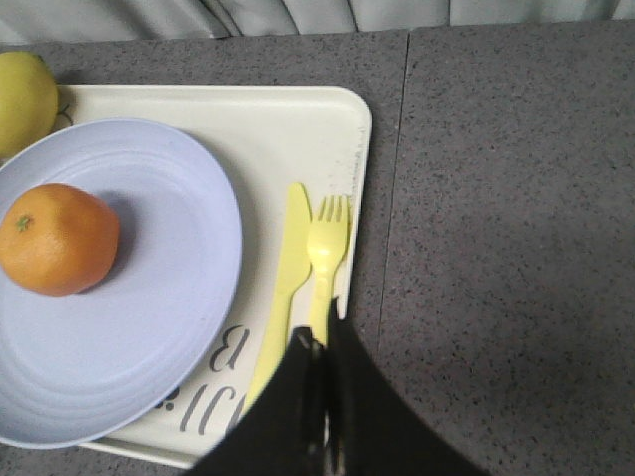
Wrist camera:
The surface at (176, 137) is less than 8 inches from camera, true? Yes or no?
no

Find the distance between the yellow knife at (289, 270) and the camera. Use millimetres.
320 millimetres

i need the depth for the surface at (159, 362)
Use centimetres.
31.8 centimetres

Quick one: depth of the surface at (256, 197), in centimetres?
34.9 centimetres

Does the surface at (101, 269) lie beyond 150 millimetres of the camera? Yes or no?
yes

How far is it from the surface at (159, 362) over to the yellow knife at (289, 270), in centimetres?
10.2 centimetres

